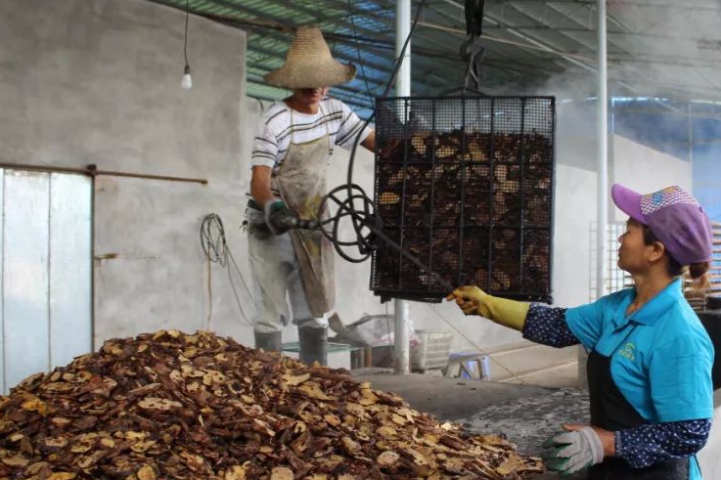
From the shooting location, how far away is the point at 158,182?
7752mm

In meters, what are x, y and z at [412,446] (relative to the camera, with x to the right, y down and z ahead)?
(0.18, 0.71, 2.66)

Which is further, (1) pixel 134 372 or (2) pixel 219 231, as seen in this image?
(2) pixel 219 231

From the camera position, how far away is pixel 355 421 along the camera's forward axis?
2742 mm

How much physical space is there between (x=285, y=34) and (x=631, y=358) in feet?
36.5

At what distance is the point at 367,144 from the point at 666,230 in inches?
86.6

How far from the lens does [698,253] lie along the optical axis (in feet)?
6.91

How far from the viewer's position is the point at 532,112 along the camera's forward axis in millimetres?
3376

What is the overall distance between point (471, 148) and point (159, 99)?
16.8ft

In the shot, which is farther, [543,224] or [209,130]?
[209,130]

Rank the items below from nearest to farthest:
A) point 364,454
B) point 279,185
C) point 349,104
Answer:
1. point 364,454
2. point 279,185
3. point 349,104

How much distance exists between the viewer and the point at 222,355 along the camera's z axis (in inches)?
123

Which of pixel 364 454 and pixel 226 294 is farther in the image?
pixel 226 294

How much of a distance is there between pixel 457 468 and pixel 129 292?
18.0ft

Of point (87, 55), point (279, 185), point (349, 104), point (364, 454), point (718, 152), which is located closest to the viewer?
point (364, 454)

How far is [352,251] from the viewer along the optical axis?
9876 millimetres

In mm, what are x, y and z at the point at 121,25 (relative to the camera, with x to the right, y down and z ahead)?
(-2206, -1984, 7471)

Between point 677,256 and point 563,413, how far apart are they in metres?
1.74

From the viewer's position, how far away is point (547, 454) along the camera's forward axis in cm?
211

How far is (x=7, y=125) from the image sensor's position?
6679mm

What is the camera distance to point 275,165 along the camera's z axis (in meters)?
3.96

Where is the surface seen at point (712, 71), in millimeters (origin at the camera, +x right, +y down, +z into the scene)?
(7266, -3475, 15841)

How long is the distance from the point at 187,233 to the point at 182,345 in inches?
195
